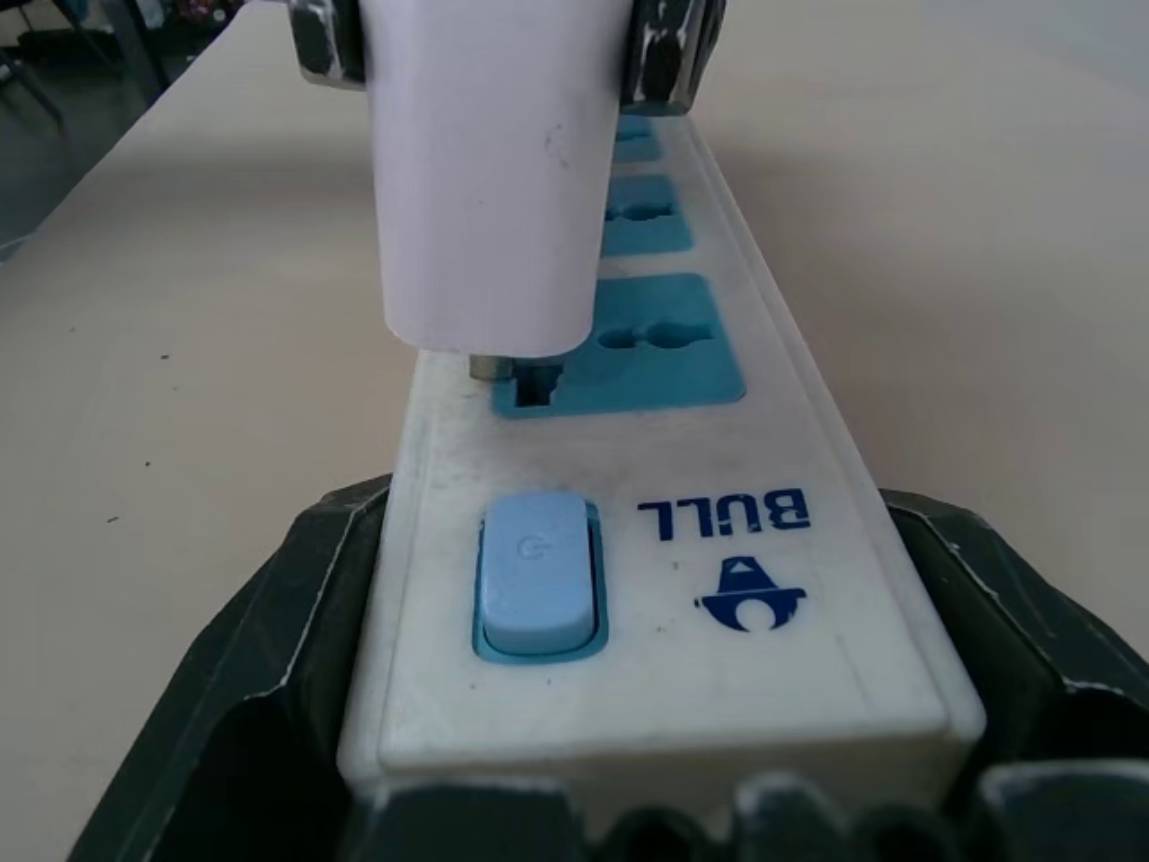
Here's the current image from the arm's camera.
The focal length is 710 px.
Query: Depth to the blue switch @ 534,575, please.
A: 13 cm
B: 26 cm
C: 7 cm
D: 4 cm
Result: C
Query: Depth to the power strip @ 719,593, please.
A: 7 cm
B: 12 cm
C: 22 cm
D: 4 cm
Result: A
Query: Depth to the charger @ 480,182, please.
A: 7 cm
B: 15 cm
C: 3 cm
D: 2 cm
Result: A
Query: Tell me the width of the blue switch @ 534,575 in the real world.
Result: 1 cm
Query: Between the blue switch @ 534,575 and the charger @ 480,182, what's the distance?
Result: 4 cm
